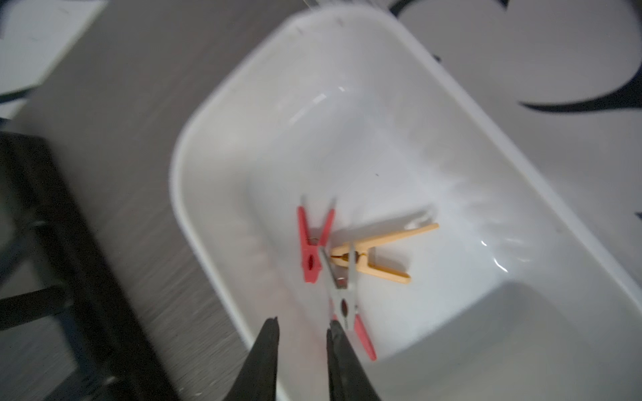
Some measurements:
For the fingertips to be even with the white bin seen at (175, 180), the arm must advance 0.072 metres.
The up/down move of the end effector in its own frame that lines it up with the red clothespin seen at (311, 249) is 0.021 metres down.
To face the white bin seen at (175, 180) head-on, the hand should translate 0.087 metres left and 0.035 metres up.
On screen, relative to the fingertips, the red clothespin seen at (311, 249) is higher.
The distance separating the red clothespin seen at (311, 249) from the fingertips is 0.080 metres.
